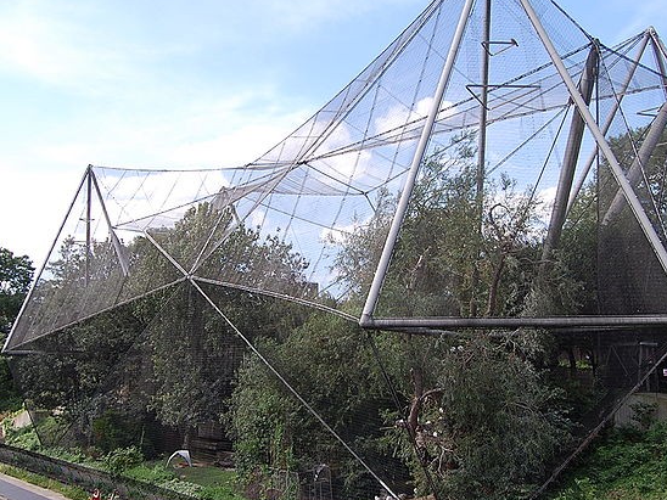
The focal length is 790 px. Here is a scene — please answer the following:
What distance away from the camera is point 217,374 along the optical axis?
23.2m

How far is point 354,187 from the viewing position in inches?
605

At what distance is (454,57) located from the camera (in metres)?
13.7

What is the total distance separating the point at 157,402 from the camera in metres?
25.8

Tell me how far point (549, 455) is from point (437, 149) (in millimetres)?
6557

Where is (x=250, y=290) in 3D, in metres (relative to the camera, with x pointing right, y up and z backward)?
(-1.77, -0.85, -16.76)

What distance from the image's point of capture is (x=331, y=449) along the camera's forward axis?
18731 mm

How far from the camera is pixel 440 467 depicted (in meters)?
15.2

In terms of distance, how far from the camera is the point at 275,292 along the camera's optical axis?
15877mm

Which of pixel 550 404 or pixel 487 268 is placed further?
pixel 550 404

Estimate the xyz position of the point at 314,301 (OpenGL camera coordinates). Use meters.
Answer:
(-0.35, -0.94, -14.55)

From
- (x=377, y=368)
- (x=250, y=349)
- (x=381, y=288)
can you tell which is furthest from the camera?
(x=250, y=349)

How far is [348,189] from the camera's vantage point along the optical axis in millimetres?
15635

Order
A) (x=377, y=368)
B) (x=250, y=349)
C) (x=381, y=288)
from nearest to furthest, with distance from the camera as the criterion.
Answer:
1. (x=381, y=288)
2. (x=377, y=368)
3. (x=250, y=349)

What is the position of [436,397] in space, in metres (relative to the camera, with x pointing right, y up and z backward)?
(2.02, -2.89, -15.48)

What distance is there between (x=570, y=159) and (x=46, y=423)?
22.5 meters

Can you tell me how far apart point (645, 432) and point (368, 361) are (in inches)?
271

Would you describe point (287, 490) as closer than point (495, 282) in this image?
No

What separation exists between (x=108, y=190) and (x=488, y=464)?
16521 mm

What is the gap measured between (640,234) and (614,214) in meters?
0.94

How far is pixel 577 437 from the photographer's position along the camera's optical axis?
16.4 meters

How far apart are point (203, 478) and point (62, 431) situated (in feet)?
24.6
